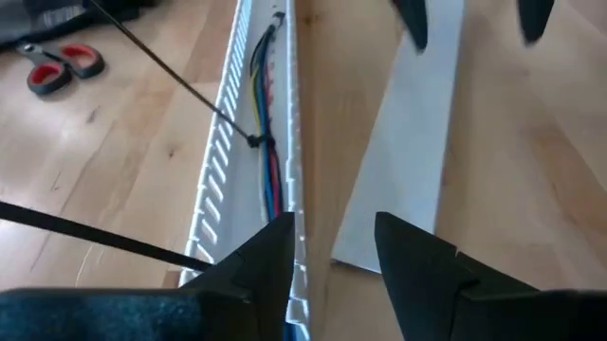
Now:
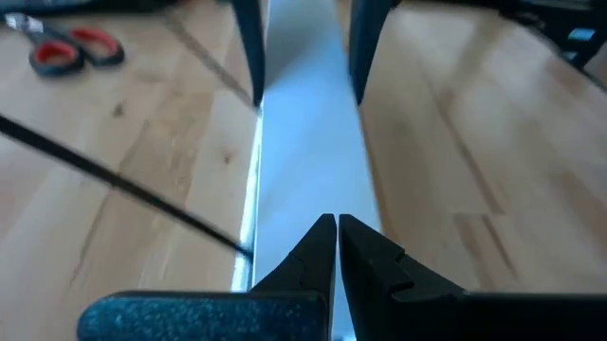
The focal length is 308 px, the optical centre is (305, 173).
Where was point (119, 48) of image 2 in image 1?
[99, 59]
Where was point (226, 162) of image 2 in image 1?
[170, 155]
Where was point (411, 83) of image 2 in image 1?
[378, 48]
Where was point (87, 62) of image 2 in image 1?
[74, 76]
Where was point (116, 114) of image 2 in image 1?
[89, 120]
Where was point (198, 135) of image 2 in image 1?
[152, 133]
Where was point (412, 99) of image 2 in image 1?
[373, 67]
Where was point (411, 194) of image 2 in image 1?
[342, 171]
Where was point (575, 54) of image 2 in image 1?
out of view
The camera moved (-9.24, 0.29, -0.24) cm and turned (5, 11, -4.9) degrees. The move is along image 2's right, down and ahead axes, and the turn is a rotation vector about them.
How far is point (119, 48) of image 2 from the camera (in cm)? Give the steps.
In image 1: (99, 59)
Lens distortion: small
Corrected for the turn = (99, 59) rotated by (-5, -11, 4.9) degrees = (21, 51)
Shift in x = 21 - 119 = -98 px
Pixels from centre = 21 - 305 = -284 px
Depth = (focal length * move right - pixels from centre * move ahead) / shift = (308 * (-9.24) - (-284) * (-0.24)) / (-98) = (-2845.92 - 68.16) / (-98) = -2914.08 / (-98) = 29.7 cm
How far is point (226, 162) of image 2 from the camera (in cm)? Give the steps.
In image 1: (170, 155)
Lens distortion: small
Corrected for the turn = (170, 155) rotated by (-5, -11, 4.9) degrees = (94, 166)
Shift in x = 94 - 226 = -132 px
Pixels from centre = 94 - 305 = -211 px
Depth = (focal length * move right - pixels from centre * move ahead) / shift = (308 * (-9.24) - (-211) * (-0.24)) / (-132) = (-2845.92 - 50.64) / (-132) = -2896.56 / (-132) = 21.9 cm
